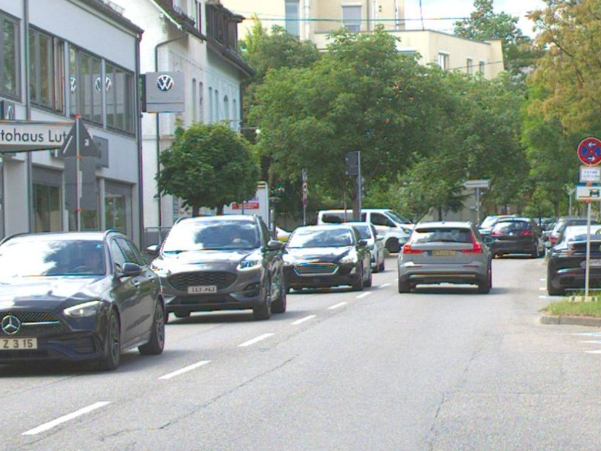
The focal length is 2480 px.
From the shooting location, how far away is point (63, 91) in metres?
60.3

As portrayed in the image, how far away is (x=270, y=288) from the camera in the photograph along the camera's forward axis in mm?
37767

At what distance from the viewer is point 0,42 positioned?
54047 mm

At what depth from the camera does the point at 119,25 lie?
224ft

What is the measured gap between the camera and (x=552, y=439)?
1714 centimetres

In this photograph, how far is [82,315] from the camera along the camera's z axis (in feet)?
83.6

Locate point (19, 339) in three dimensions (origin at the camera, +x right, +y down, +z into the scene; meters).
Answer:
(-2.86, 1.15, 25.44)

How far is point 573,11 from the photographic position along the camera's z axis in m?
35.0

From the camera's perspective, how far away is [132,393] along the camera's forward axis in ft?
69.7

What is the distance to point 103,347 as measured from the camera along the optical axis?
25597 millimetres

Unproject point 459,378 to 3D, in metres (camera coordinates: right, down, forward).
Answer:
(1.50, 1.43, 23.28)
